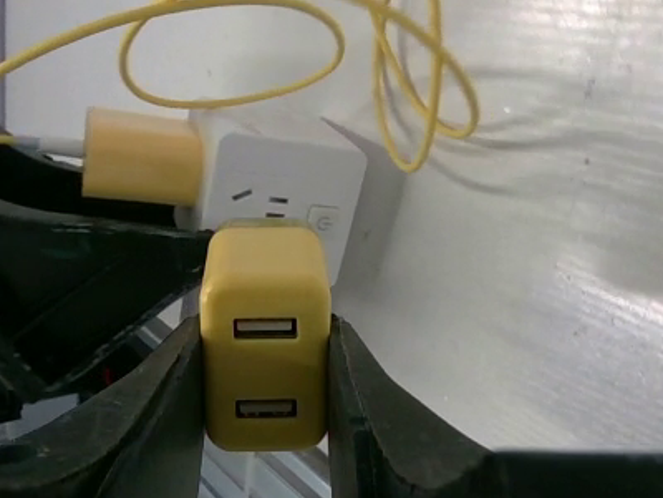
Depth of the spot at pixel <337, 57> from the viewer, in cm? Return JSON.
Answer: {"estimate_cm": 28.1}
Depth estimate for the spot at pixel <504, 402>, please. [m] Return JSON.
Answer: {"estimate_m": 0.235}
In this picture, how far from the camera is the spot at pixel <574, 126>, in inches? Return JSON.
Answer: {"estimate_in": 8.2}
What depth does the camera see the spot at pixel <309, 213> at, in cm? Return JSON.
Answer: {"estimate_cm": 26.0}
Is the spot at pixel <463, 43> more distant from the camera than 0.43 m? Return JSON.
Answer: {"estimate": false}
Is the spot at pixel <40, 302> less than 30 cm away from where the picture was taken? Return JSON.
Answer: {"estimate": true}
